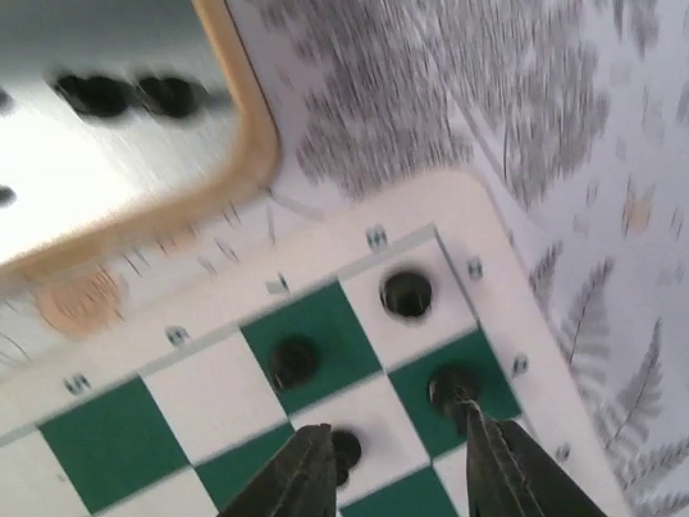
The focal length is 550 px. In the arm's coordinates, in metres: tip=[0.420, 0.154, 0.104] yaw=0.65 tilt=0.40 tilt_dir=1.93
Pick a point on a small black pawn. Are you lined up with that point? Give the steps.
Small black pawn: pixel (295, 365)
Spot straight below the gripper: (382, 340)
Offset right in the picture: about -0.030 m
Offset up in the picture: about -0.006 m
Picture right, in the arm's axes = (cos(yaw), sin(yaw)) = (cos(0.65), sin(0.65)) = (0.796, 0.605)
Picture up, in the arm's axes = (-sin(yaw), cos(yaw)) = (-0.605, 0.796)
Move = offset right * picture right + offset up * picture up = -0.030 * (0.796, 0.605) + (-0.006) * (-0.605, 0.796) = (-0.020, -0.023) m
New position = tip + move = (0.420, 0.154) + (-0.020, -0.023) = (0.400, 0.131) m
Distance to move = sqrt((-0.020)^2 + (-0.023)^2) = 0.030 m
Lined up (within 0.02 m)? 0.030 >= 0.02, so no
